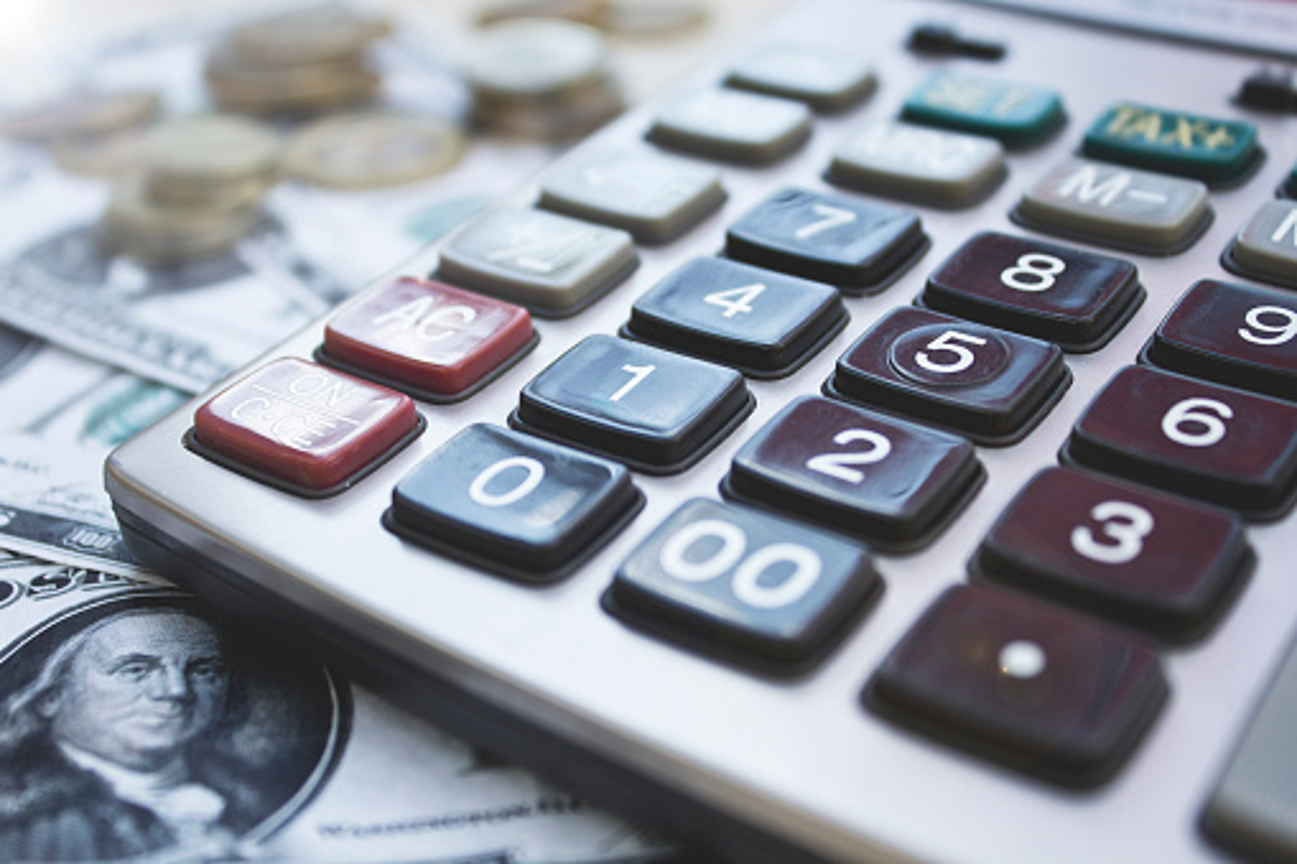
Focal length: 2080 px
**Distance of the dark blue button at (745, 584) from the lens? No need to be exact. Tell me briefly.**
The distance from the camera to the dark blue button at (745, 584) is 6 in.

